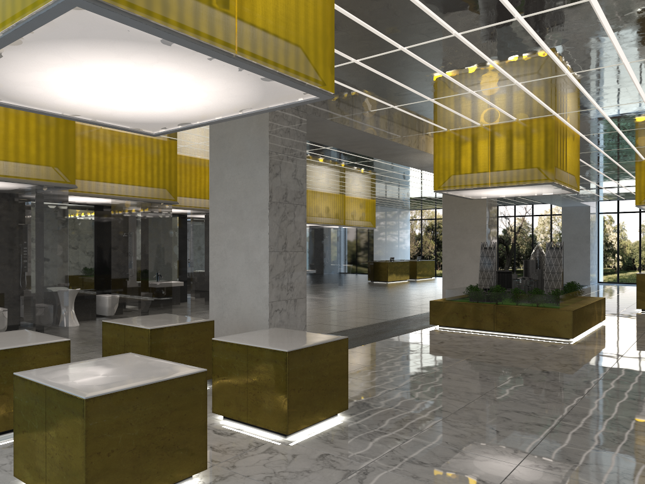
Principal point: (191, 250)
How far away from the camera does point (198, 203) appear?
20407 millimetres

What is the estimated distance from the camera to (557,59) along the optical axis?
998 cm

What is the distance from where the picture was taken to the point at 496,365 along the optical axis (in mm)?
11242

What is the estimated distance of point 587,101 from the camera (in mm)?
12590

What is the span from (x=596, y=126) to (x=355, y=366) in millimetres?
10846

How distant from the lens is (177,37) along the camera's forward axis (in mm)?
4336

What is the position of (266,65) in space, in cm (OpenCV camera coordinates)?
(72, -177, 516)

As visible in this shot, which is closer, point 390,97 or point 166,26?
point 166,26

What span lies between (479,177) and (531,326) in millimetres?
4304

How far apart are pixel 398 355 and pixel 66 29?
34.8ft

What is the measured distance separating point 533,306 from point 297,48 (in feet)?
42.9

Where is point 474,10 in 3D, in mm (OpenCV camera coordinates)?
(4127, -3488, 7823)

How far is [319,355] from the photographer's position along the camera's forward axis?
7237mm

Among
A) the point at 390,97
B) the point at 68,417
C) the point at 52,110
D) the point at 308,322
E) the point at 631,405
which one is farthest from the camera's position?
the point at 308,322

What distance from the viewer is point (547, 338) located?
14.6 meters

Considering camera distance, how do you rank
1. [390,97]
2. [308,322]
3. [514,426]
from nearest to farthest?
[514,426] < [390,97] < [308,322]

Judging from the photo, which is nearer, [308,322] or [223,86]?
[223,86]

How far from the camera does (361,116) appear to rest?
13.4 m

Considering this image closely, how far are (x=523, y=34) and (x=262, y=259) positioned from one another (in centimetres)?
578

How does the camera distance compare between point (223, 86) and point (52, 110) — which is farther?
point (52, 110)

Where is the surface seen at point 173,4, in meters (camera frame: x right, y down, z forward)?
(-0.14, -1.96, 4.29)

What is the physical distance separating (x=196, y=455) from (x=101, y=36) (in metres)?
4.10

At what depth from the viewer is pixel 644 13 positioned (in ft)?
26.0
